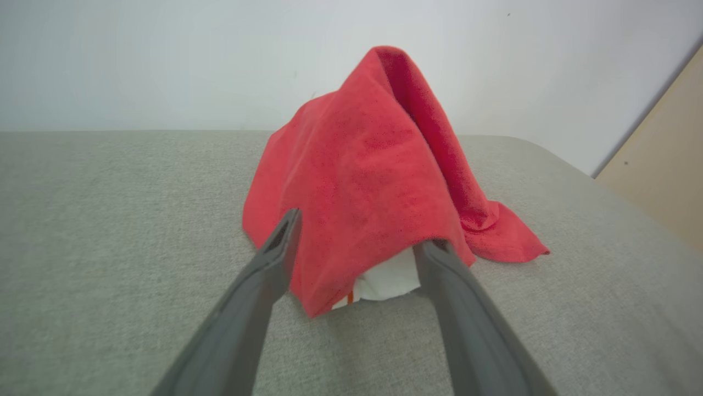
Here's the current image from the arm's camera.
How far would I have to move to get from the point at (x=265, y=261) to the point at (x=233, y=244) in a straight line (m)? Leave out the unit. 0.109
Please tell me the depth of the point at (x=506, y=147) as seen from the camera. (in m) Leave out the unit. 0.489
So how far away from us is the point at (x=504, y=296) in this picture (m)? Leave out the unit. 0.200
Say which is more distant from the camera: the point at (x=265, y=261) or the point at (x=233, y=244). point at (x=233, y=244)
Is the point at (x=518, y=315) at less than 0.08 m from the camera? no
